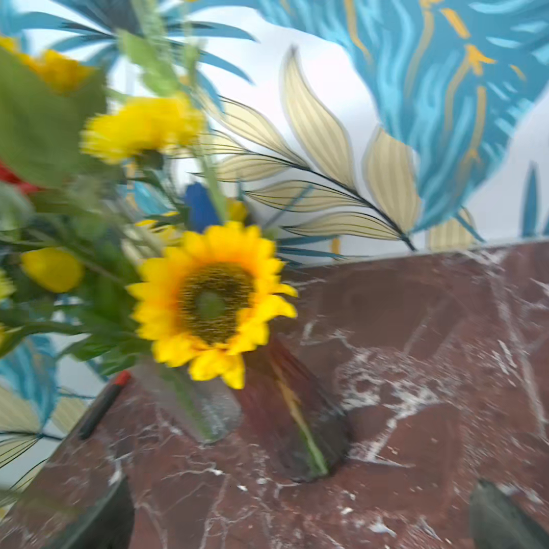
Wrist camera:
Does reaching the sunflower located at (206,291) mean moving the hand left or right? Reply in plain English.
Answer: Left, no doubt.
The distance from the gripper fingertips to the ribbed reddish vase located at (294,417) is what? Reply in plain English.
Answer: About 10.5 inches straight-line.
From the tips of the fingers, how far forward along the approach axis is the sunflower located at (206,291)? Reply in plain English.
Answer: About 5.6 inches.
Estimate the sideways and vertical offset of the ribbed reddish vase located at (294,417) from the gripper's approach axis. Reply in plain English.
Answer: It's 0.2 inches to the left and 6.7 inches down in the gripper's frame.
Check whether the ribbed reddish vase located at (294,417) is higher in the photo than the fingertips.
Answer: Yes.
